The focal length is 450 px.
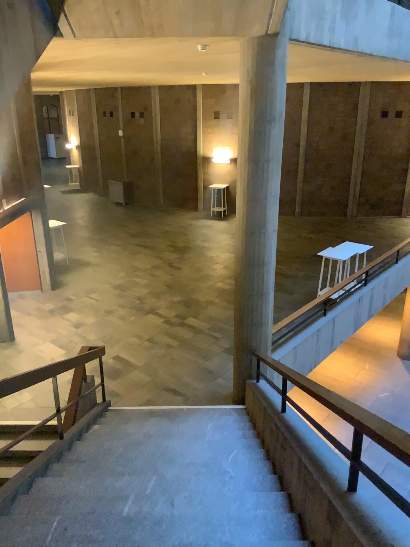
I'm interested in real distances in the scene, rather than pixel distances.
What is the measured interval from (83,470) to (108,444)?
74cm

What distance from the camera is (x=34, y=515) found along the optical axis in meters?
2.91

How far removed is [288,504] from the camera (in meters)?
3.03

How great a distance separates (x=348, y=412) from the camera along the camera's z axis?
2062mm

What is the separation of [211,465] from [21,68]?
3761 millimetres

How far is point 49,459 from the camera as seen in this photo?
153 inches

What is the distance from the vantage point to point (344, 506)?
203 cm

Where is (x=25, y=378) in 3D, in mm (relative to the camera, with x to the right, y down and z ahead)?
(-1376, 853, 3488)

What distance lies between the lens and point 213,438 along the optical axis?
4.75 m

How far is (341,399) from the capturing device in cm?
223

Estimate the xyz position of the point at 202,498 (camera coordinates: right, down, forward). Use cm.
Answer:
(-1, 159, 312)

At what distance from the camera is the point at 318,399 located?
2473mm

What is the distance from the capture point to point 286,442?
11.1 ft

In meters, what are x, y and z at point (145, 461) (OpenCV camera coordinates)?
(-0.52, 1.70, 3.96)
